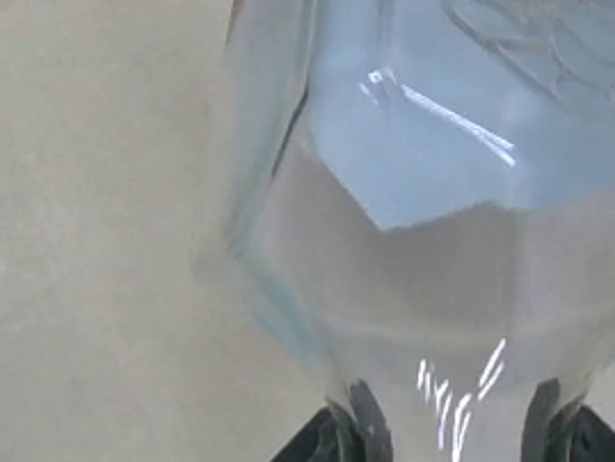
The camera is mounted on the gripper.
Q1. What's the z-distance of pixel 385,154 from the camera in millimetres?
A1. Around 122 millimeters.

Q2. I need to know: is pixel 426,200 nearer the camera than pixel 67,225 is? Answer yes or no.
A2. yes

Q3. At what distance from the camera does pixel 467,124 appear in millimetres?
A3. Depth: 121 millimeters.

